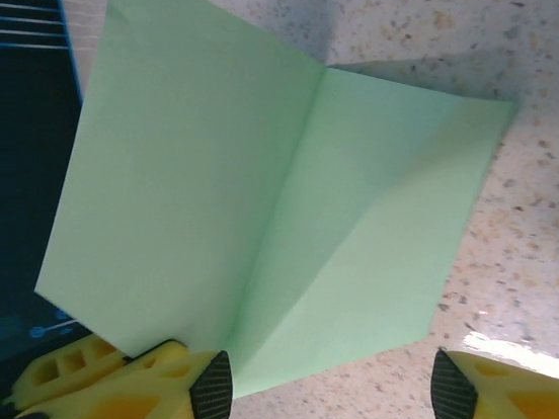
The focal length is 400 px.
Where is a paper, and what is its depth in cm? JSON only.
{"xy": [264, 206], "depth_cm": 17.9}
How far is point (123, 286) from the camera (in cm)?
14.6
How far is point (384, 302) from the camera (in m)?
0.167
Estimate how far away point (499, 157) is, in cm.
12.2
